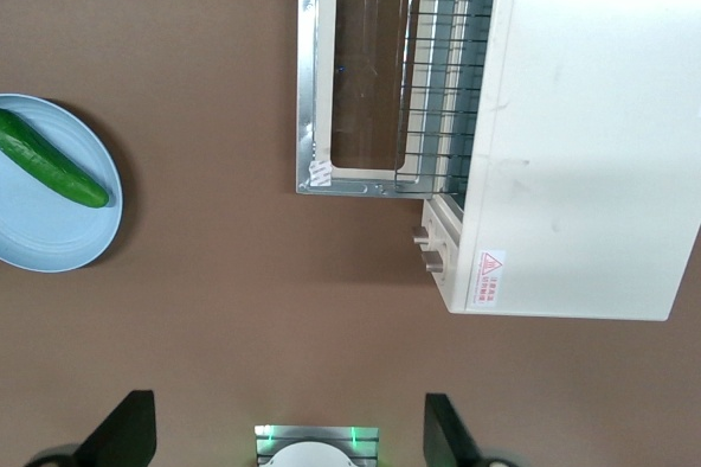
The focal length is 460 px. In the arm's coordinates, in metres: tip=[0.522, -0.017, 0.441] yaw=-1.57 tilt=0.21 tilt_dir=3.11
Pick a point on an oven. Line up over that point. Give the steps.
Oven: pixel (583, 129)
Spot straight below the gripper: (322, 166)
Offset right in the image ≈ 0.208 m
Offset up in the image ≈ 0.059 m
Image right, in the arm's axes = (cos(yaw), sin(yaw)) = (cos(-1.57), sin(-1.57)) = (0.001, -1.000)
Image up, in the arm's axes = (-sin(yaw), cos(yaw)) = (1.000, 0.001)
Move = offset right * image right + offset up * image up = 0.208 * (0.001, -1.000) + 0.059 * (1.000, 0.001) = (0.059, -0.208) m
Target = tip + move = (0.522, -0.017) + (0.059, -0.208) = (0.581, -0.225) m
Distance to move = sqrt(0.059^2 + (-0.208)^2) = 0.216 m
Lined up before the move (within 0.02 m)? 0.216 >= 0.02, so no
